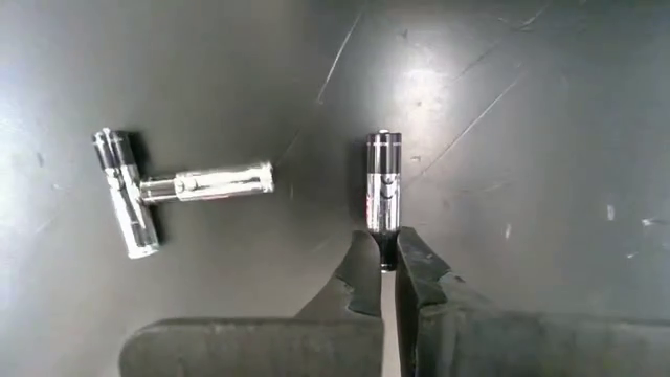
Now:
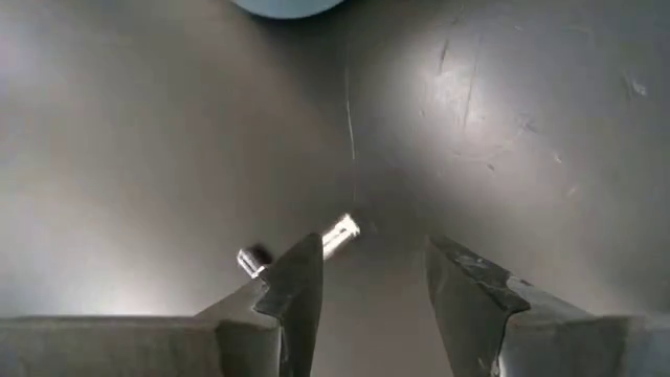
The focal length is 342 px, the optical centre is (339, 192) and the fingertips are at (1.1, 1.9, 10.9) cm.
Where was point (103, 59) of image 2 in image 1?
out of view
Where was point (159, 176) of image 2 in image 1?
out of view
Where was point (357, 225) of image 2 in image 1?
[273, 181]
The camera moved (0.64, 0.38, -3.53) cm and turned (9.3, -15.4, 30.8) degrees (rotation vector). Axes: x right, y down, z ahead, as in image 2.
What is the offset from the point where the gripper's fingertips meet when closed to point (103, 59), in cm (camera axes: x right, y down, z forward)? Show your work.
In image 1: out of view, so can't triangulate
Depth by eye ~ 18.3 cm
Right of the camera ~ -12.8 cm
Down from the camera ~ -7.2 cm
Offset = (right, down, depth) - fingertips = (-12.8, -7.2, 18.3) - (1.1, 1.9, 10.9) = (-13.9, -9.1, 7.4) cm
Between the fingers? no
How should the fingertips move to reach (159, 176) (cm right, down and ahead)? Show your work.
In image 1: out of view, so can't triangulate
Depth by eye ~ 17.9 cm
Right of the camera = (x - centre x) * depth / focal length = (159 - 339) * 17.9 / 342 = -9.4 cm
Down from the camera = (y - centre y) * depth / focal length = (176 - 192) * 17.9 / 342 = -0.8 cm
Offset = (right, down, depth) - fingertips = (-9.4, -0.8, 17.9) - (1.1, 1.9, 10.9) = (-10.5, -2.7, 7.0) cm
Between the fingers? no
